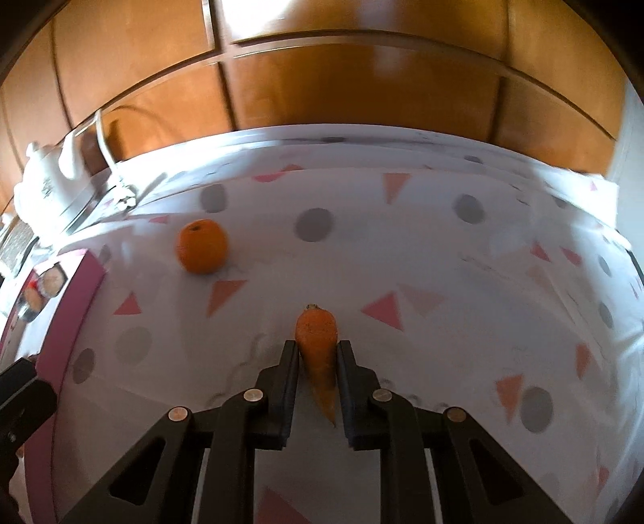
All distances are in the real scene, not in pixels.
Measured point to point, pixel column 271, row 268 and pixel column 441, row 329 are 11.5 cm apart.
The orange carrot at column 316, row 347 sits 11.5 cm from the camera.
In the real scene, pixel column 283, row 153 and the orange carrot at column 316, row 347 are separated by 23.5 cm, point to point.
Depth-wise, of the round orange at column 202, row 247 and pixel column 400, row 88, the nearer is the round orange at column 202, row 247.
